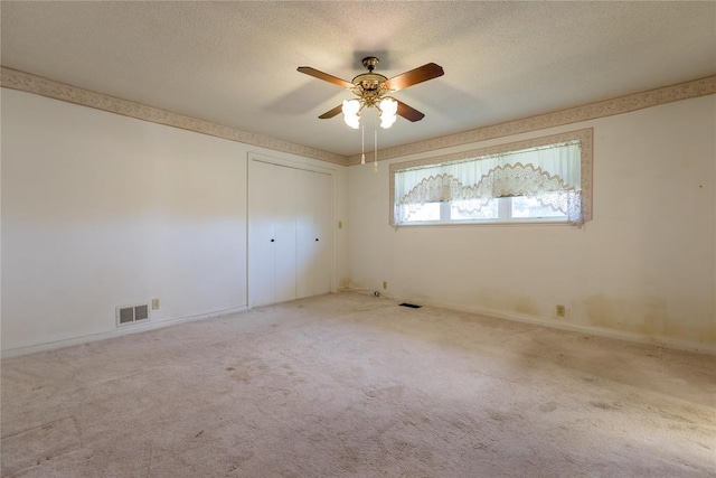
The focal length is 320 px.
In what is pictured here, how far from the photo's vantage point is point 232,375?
2402 mm

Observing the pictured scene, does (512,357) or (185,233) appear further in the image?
(185,233)

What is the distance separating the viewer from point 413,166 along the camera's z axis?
191 inches

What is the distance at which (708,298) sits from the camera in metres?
2.83

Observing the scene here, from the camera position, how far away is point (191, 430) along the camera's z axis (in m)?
1.74

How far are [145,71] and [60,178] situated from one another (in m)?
1.31

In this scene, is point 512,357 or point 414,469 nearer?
point 414,469

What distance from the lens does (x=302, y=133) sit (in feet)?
14.4

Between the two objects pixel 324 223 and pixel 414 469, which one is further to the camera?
pixel 324 223

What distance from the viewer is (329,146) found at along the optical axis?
500 cm

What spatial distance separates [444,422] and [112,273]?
3.38 meters

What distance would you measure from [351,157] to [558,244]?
11.5 ft

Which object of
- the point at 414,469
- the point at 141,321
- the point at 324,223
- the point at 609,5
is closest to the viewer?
the point at 414,469

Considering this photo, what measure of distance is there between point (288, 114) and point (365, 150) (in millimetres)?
1797

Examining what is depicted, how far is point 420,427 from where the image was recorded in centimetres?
178

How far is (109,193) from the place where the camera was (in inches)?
127

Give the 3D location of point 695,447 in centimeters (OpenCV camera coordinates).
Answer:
(168, 104, 161)

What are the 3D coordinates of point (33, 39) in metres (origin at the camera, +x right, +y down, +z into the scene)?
(-2.29, -1.40, 2.27)

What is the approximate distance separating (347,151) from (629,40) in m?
3.76

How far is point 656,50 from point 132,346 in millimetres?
4947

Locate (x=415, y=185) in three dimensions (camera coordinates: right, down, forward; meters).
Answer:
(0.86, -0.81, 4.83)

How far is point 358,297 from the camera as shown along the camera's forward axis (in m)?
5.25

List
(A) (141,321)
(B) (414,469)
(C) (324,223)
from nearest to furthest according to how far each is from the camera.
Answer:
(B) (414,469) → (A) (141,321) → (C) (324,223)
